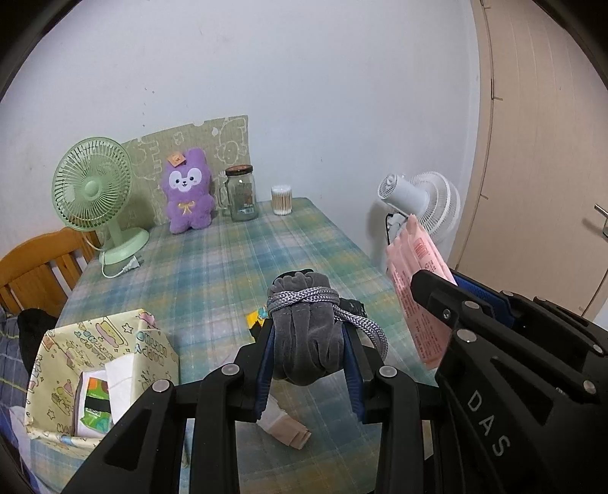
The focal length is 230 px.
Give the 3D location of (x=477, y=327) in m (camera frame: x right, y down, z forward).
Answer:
(0.059, 0.021, 0.063)

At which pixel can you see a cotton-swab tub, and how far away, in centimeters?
[281,200], 60.3 centimeters

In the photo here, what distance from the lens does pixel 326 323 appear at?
10.9 centimetres

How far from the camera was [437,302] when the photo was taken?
94mm

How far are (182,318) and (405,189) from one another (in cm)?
67.0

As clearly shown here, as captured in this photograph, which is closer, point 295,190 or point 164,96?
point 164,96

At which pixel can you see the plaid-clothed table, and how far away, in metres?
[227,258], 0.458 metres

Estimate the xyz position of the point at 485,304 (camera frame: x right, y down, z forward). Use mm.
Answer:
(75, 16, 76)

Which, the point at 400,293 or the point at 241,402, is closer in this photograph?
the point at 241,402

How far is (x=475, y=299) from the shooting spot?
8.0 cm

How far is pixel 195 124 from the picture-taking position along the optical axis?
505mm

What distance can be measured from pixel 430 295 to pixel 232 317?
0.294 m

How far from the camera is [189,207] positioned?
0.532 m

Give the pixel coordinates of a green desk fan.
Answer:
(95, 198)

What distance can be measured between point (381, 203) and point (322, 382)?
78.1 cm

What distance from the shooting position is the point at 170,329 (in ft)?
1.004

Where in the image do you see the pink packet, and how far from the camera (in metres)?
(425, 331), 0.119 metres

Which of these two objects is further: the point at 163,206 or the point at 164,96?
the point at 163,206

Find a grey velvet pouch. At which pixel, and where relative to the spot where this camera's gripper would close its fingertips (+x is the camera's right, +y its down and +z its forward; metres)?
[304,330], offset (-0.001, -0.005, -0.025)

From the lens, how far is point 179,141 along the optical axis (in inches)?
20.19

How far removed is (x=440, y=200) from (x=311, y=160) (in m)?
0.427

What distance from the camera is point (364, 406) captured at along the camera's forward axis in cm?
6.5

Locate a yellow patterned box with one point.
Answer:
[99, 363]
